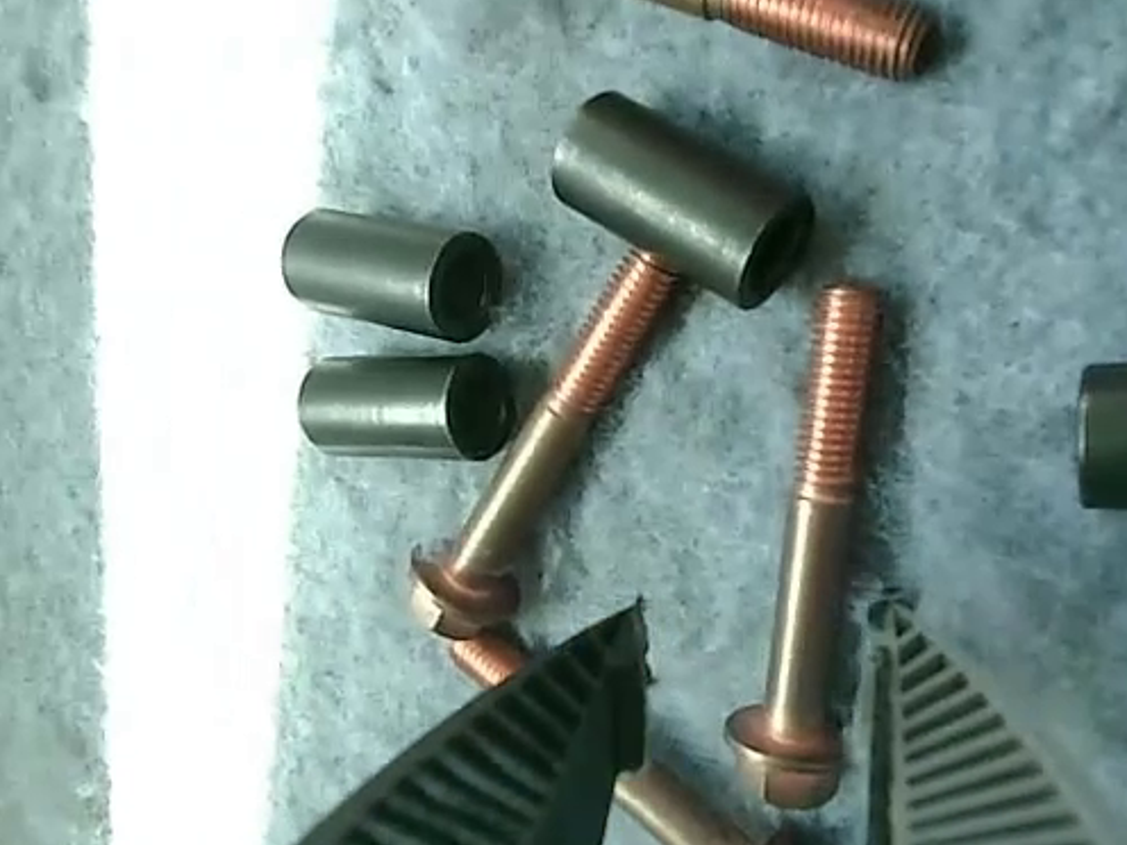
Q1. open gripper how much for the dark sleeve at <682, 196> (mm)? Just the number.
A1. 16

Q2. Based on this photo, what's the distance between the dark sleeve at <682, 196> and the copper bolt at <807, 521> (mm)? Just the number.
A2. 48

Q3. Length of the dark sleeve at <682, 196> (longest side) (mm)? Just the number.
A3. 37

